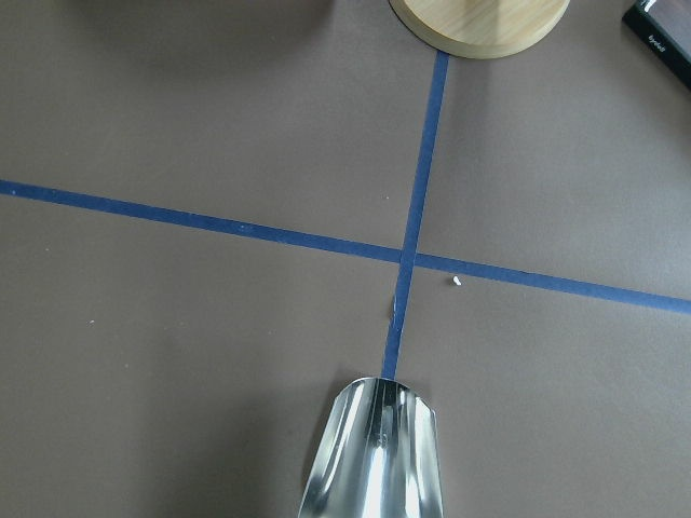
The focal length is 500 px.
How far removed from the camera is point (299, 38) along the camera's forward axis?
0.37 m

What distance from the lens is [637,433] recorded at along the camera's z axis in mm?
368

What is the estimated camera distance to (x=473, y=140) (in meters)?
0.37

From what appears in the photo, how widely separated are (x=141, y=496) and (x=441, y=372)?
0.23m

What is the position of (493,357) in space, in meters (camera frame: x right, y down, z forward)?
(0.108, 0.074, 0.366)

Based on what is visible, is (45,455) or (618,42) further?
(618,42)

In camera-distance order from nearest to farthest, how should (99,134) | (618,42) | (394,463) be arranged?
(394,463) < (99,134) < (618,42)

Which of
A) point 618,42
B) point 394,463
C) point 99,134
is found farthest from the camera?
point 618,42

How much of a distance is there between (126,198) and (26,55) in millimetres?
128

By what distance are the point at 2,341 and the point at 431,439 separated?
1.013ft

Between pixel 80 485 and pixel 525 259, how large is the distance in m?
0.36

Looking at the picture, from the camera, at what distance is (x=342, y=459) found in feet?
1.10

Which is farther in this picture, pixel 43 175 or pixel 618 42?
pixel 618 42

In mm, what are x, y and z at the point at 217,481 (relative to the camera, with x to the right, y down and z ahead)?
(-91, 158, 351)

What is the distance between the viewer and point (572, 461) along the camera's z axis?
364 mm

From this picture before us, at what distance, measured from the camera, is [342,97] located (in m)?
0.37

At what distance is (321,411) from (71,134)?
0.881ft

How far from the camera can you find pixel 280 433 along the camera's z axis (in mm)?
355

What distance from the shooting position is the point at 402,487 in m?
0.33

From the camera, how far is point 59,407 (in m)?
0.35

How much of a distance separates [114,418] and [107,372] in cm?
3.2

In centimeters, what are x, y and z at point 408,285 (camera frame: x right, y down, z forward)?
(4.5, 2.1, 36.6)

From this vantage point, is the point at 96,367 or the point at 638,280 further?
the point at 638,280
